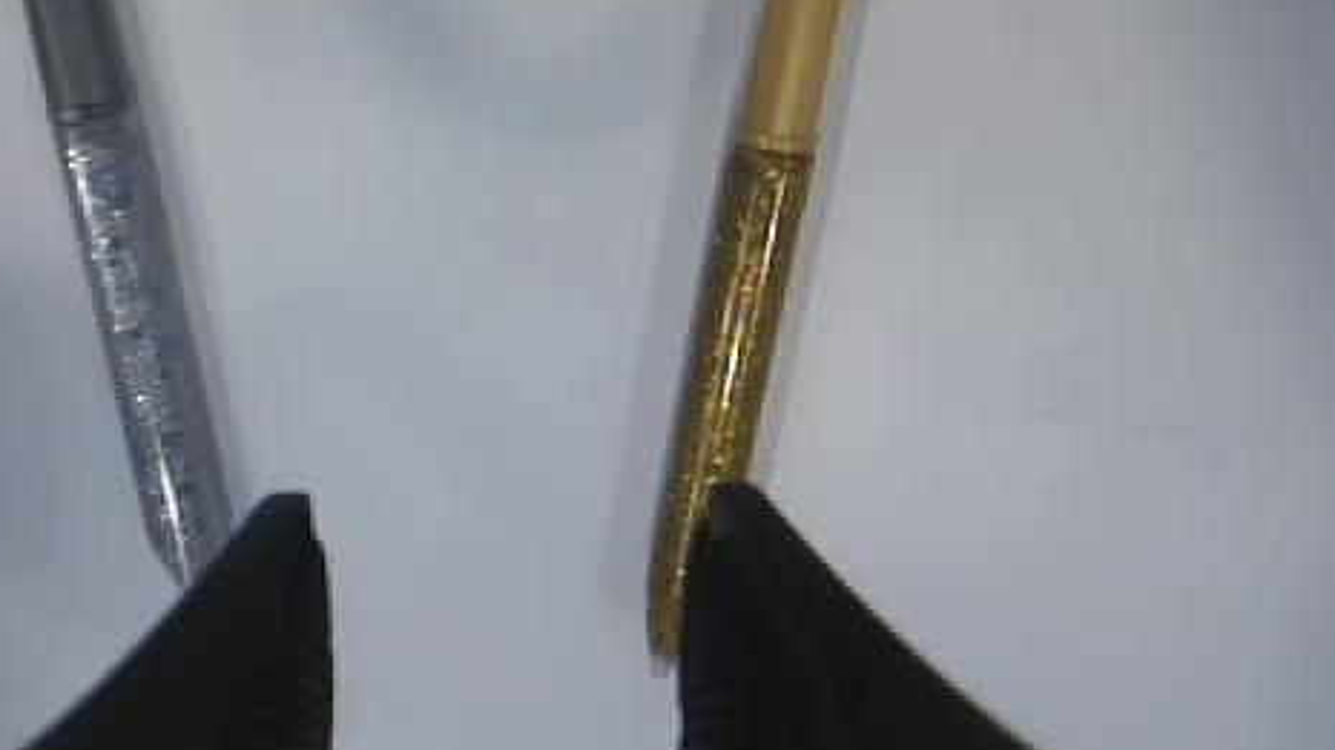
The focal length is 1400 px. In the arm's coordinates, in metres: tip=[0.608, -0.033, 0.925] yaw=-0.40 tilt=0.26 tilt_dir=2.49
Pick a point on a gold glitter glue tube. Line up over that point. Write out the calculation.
Gold glitter glue tube: pixel (765, 188)
Where the gripper would land: (672, 118)
Offset right in the picture ~ 0.016 m
Offset up in the picture ~ -0.007 m
Picture right, in the arm's axes = (cos(yaw), sin(yaw)) = (cos(-0.40), sin(-0.40)) = (0.921, -0.389)
Picture up, in the arm's axes = (-sin(yaw), cos(yaw)) = (0.389, 0.921)
Move = offset right * picture right + offset up * picture up = 0.016 * (0.921, -0.389) + (-0.007) * (0.389, 0.921) = (0.012, -0.013) m
Target = tip + move = (0.608, -0.033) + (0.012, -0.013) = (0.620, -0.046) m
Distance to move = sqrt(0.012**2 + (-0.013)**2) = 0.018 m
Already lined up (within 0.02 m)? 0.018 < 0.02, so yes
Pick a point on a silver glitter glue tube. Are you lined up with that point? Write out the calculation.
Silver glitter glue tube: pixel (124, 245)
Where the gripper would land: (672, 118)
Offset right in the picture ~ -0.098 m
Offset up in the picture ~ -0.027 m
Picture right, in the arm's axes = (cos(yaw), sin(yaw)) = (cos(-0.40), sin(-0.40)) = (0.921, -0.389)
Picture up, in the arm's axes = (-sin(yaw), cos(yaw)) = (0.389, 0.921)
Move = offset right * picture right + offset up * picture up = -0.098 * (0.921, -0.389) + (-0.027) * (0.389, 0.921) = (-0.101, 0.013) m
Target = tip + move = (0.608, -0.033) + (-0.101, 0.013) = (0.507, -0.020) m
Distance to move = sqrt((-0.101)**2 + 0.013**2) = 0.102 m
Lined up (within 0.02 m)? 0.102 >= 0.02, so no
